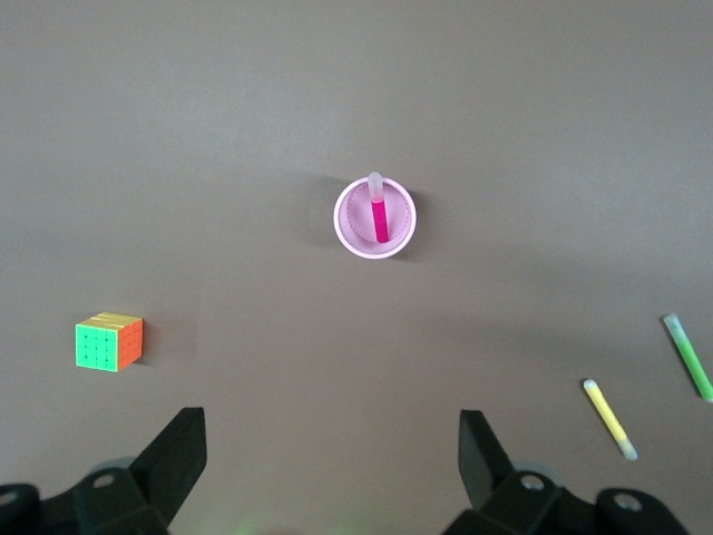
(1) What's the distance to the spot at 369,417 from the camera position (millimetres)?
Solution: Around 625 mm.
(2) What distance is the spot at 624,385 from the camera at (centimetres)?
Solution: Around 58.6 cm.
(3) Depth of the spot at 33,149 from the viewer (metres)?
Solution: Around 0.590 m.
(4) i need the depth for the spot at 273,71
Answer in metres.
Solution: Around 0.546 m.
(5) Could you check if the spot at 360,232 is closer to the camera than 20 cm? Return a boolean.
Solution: False
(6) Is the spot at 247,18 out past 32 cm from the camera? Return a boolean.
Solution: True
